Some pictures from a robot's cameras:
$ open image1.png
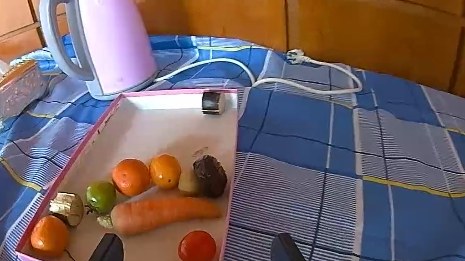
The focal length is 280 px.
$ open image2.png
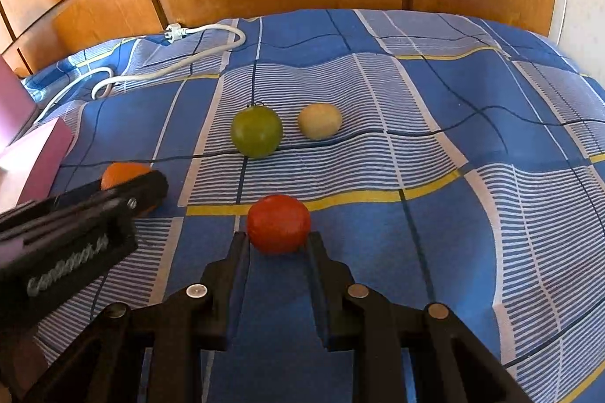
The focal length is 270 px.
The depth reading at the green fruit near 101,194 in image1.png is 0.26 m.
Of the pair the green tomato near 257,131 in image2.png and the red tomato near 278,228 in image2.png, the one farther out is the green tomato.
